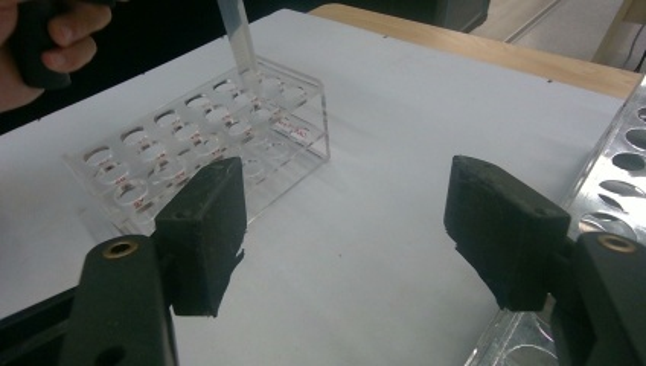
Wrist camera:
How much distance separates the camera from pixel x=124, y=211?

Estimated at 17.0 centimeters.

Find the depth of pixel x=285, y=197.

The depth is 25.7 centimeters.

Could you estimate how far pixel x=328, y=292 is from the camera?

Around 20.2 centimeters.

